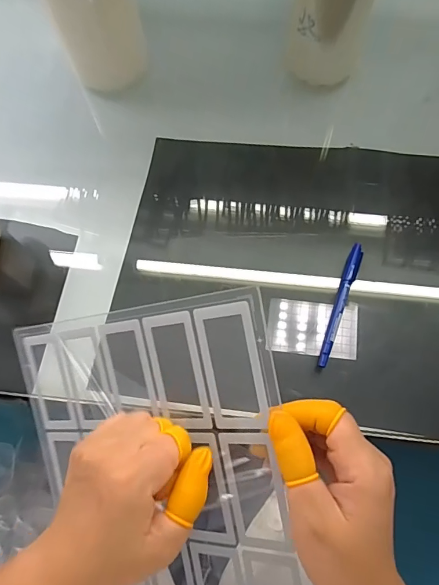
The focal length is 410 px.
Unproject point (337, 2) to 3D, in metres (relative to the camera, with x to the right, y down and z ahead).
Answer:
(0.133, -0.324, 0.477)

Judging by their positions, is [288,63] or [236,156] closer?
[288,63]

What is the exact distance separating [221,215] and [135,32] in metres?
0.307

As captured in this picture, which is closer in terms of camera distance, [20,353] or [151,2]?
[20,353]

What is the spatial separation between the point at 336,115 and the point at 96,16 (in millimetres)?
368

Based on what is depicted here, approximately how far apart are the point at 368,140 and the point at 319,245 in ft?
0.582

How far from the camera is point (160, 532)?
226 millimetres

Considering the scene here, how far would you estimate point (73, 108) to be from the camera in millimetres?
854

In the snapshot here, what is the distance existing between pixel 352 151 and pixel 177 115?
1.039 ft

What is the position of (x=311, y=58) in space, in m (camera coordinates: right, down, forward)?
(0.116, -0.289, 0.524)

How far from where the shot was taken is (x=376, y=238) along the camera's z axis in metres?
0.698

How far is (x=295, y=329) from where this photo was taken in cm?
277.2

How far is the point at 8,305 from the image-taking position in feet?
1.700

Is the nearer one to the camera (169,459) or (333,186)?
(169,459)

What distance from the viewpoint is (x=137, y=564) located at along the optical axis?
0.738 feet

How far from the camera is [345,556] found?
0.201 metres

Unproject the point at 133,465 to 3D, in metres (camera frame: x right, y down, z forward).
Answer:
(-0.050, 0.101, 0.231)

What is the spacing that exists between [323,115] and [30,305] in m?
0.516

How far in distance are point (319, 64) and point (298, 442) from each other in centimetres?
48.3

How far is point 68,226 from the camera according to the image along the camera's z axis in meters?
0.727

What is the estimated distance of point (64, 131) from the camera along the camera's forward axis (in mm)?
866

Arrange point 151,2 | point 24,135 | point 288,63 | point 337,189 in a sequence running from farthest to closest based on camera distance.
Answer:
1. point 24,135
2. point 337,189
3. point 151,2
4. point 288,63

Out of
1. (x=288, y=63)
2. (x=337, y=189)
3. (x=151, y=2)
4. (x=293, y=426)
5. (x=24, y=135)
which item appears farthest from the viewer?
(x=24, y=135)
